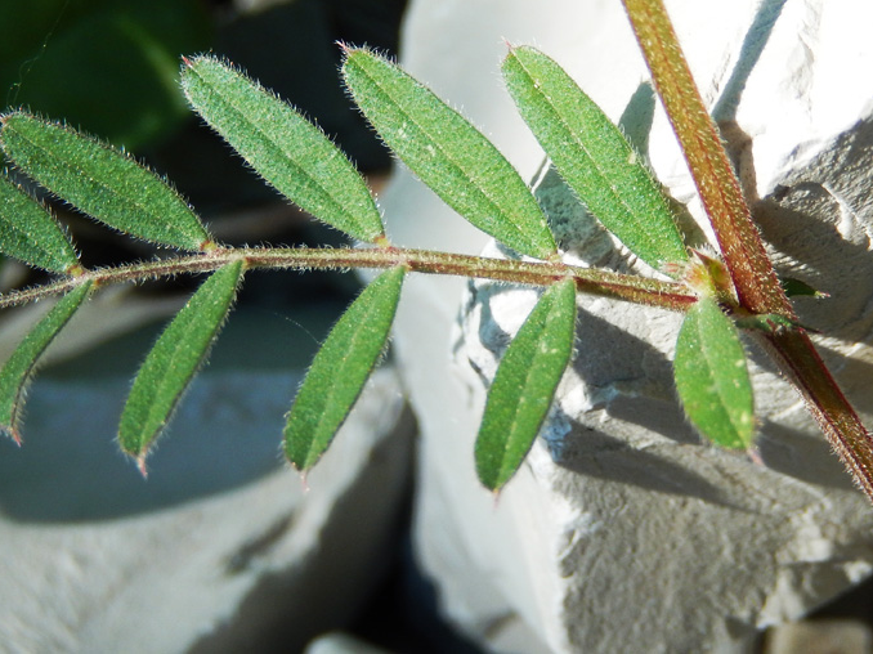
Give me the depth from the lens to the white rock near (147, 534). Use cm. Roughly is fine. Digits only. 13
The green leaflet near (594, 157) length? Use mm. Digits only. 14
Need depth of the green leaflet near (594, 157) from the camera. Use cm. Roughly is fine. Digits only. 8
